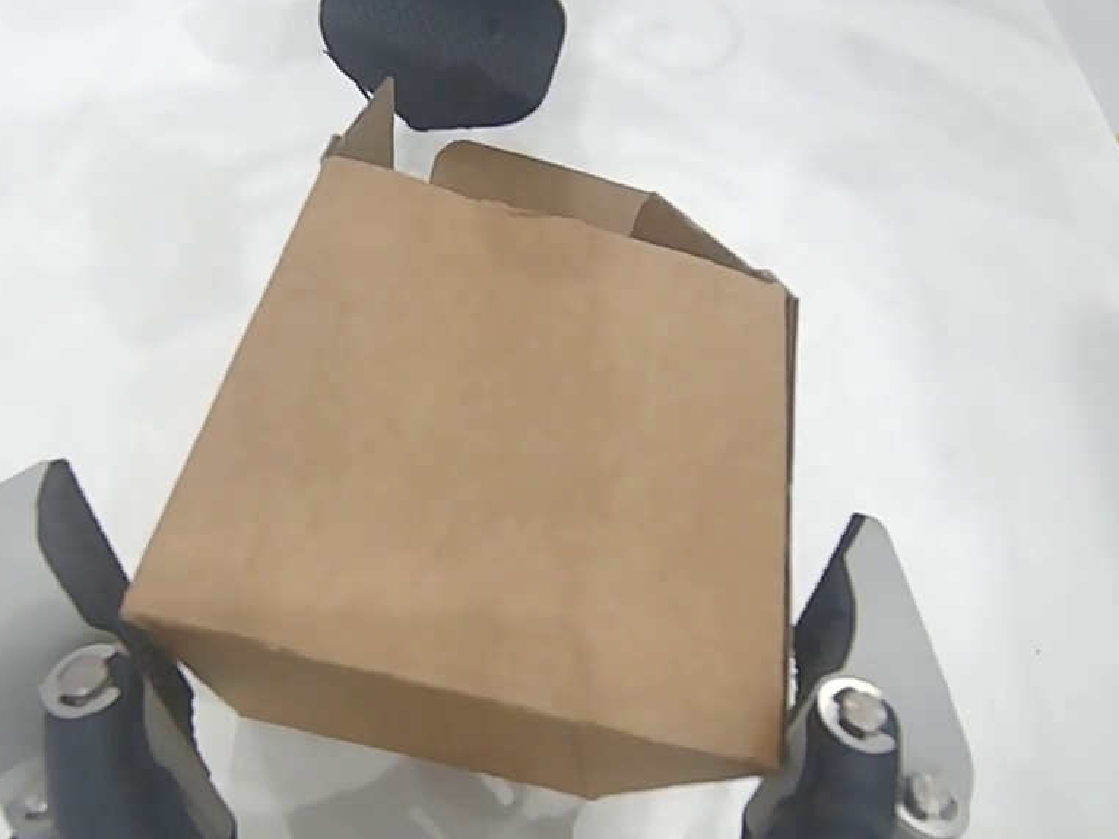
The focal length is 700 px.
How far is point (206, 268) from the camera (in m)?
0.20
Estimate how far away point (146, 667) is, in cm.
8.7
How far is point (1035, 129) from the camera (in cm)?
31.0
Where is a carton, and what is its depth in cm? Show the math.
Position in the image: (484, 497)
Edges: (230, 367), (789, 594)
Span in the image = √((789 − 230)² + (594 − 367)²) = 603 px
True span ≈ 8.2 cm
Depth = focal length × true span ÷ span in the image = 700 × 8.2 ÷ 603 = 9.5 cm
